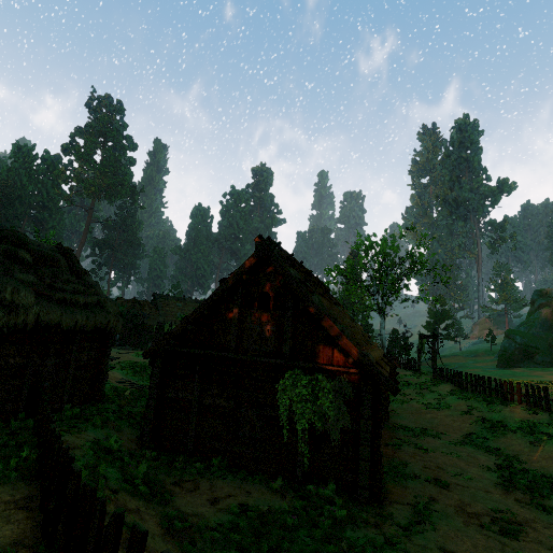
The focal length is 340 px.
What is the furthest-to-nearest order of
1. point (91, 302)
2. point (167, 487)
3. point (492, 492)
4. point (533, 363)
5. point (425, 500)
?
point (533, 363) → point (91, 302) → point (492, 492) → point (425, 500) → point (167, 487)

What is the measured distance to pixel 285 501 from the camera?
9834mm

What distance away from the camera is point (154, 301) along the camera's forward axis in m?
55.0

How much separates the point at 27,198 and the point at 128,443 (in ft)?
261

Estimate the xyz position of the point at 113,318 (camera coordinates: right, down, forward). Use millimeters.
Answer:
(-7170, 1837, 14907)

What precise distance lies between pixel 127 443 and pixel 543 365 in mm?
48869

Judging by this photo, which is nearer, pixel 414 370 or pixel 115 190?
pixel 414 370

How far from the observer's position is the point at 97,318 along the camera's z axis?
13.8m

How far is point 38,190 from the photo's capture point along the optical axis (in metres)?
74.9

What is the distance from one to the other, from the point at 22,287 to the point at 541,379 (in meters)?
42.1

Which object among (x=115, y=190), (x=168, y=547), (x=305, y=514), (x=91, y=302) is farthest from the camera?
(x=115, y=190)

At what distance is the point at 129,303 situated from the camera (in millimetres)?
46084

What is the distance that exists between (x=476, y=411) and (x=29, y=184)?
87.3 m

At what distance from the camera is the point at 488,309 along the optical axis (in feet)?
258

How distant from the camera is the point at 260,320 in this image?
503 inches

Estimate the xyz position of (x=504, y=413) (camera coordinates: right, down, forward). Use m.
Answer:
(12.60, 7.58, 19.97)

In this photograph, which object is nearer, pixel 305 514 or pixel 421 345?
pixel 305 514

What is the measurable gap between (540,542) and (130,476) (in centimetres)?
1050

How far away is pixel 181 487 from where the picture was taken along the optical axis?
9973mm

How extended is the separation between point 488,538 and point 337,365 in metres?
5.52

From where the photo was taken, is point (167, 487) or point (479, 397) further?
point (479, 397)

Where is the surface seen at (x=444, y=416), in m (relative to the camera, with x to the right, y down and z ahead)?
(10.11, 8.44, 21.58)

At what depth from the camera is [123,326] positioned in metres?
41.2
